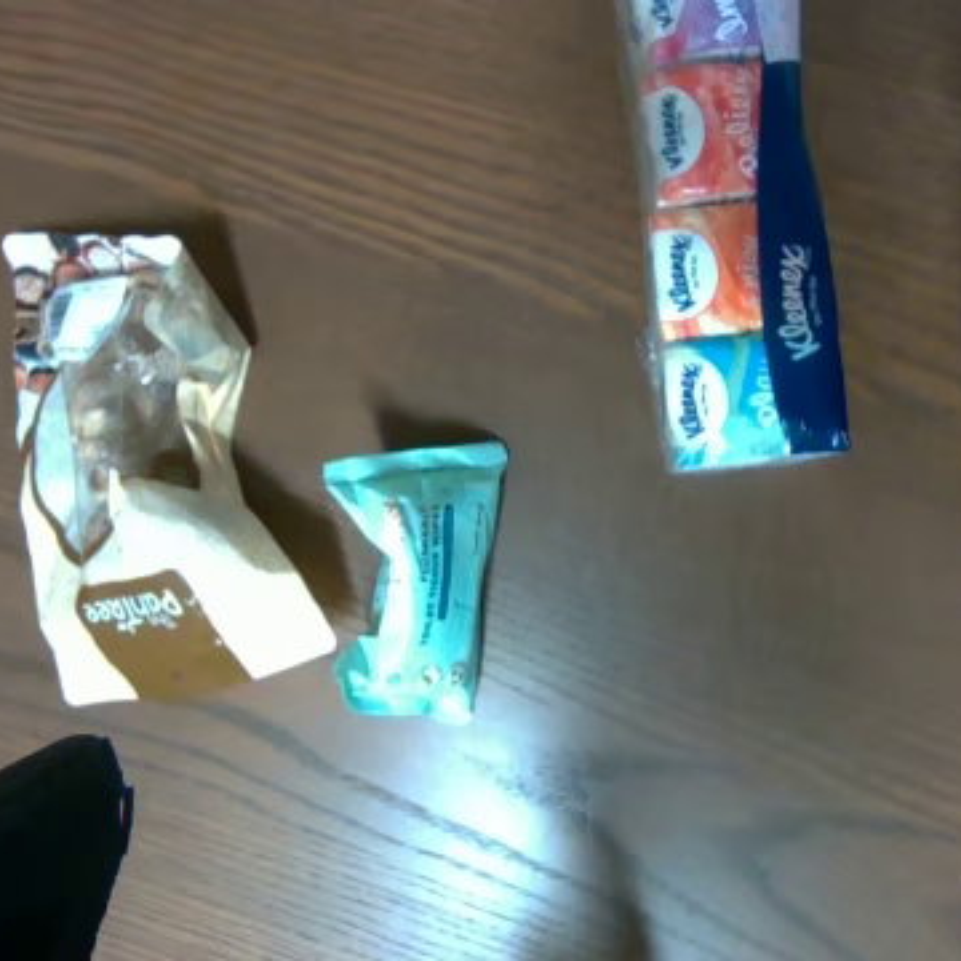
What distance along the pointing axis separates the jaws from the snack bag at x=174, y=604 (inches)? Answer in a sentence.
Along the gripper's pointing direction, the snack bag at x=174, y=604 lies ahead of the fingertips by 9.6 in.

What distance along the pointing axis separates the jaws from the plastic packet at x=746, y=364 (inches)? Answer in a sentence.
Along the gripper's pointing direction, the plastic packet at x=746, y=364 lies ahead of the fingertips by 10.2 in.

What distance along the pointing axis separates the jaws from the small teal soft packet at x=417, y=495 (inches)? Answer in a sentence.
Along the gripper's pointing direction, the small teal soft packet at x=417, y=495 lies ahead of the fingertips by 10.1 in.

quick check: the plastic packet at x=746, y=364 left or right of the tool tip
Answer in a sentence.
In this image, the plastic packet at x=746, y=364 sits on the gripper's right.

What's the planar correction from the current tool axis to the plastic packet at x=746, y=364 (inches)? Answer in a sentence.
The sideways and vertical offset from the gripper's axis to the plastic packet at x=746, y=364 is 3.3 in right and 1.5 in down.

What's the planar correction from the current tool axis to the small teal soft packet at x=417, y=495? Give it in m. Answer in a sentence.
The sideways and vertical offset from the gripper's axis to the small teal soft packet at x=417, y=495 is 0.049 m left and 0.095 m down.

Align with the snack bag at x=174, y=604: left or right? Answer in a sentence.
To center on the snack bag at x=174, y=604, the arm must translate left.

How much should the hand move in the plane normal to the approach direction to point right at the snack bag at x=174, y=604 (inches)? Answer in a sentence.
The in-plane displacement from the gripper axis to the snack bag at x=174, y=604 amounts to 6.2 in left and 5.6 in down.

